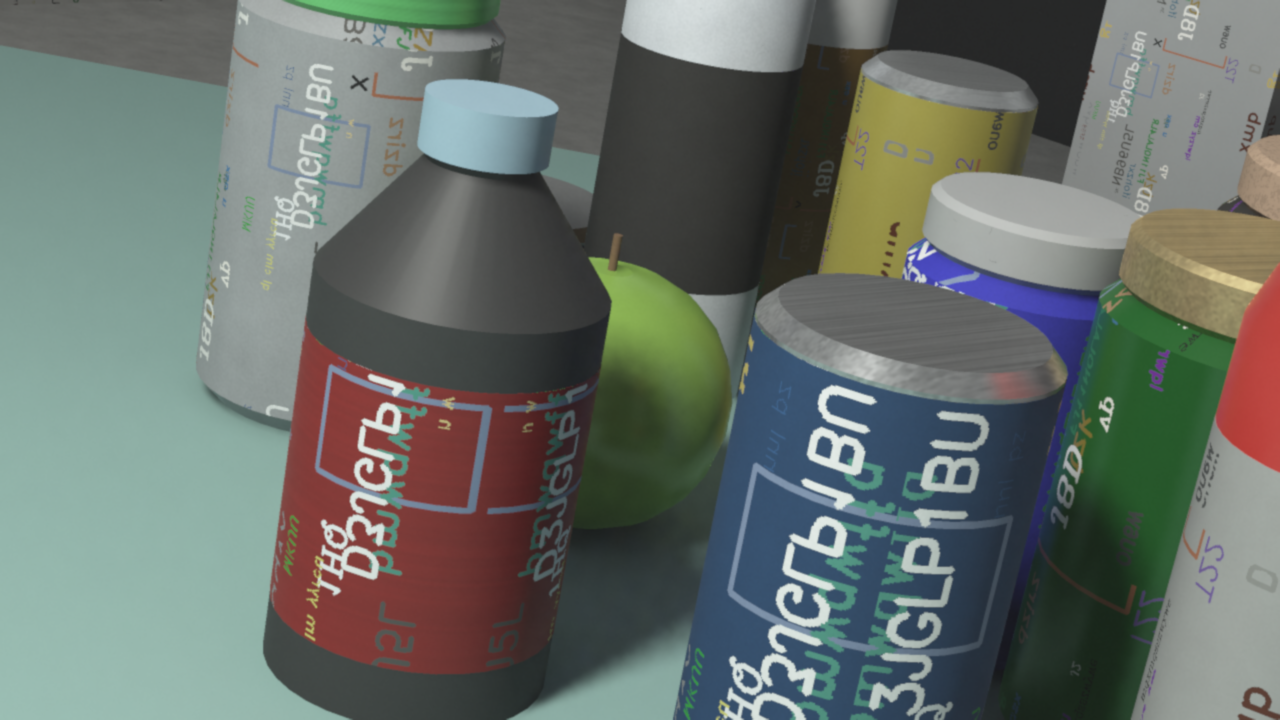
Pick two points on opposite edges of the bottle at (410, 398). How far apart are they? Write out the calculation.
Physical size ≈ 6.7 cm
Edge pixels: (297, 383), (590, 424)
Size in pixels = sqrt((590 - 297)^2 + (424 - 383)^2) = 296 px
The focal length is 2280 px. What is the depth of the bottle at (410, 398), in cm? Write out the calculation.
Distance from the camera = focal length * physical size / size in pixels = 2280 * 6.7 / 296 = 51.6 cm
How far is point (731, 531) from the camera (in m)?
0.476
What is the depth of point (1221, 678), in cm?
46.0
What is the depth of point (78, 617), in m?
0.547
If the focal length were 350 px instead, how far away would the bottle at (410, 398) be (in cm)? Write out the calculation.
Distance from the camera = focal length * physical size / size in pixels = 350 * 6.7 / 296 = 7.9 cm
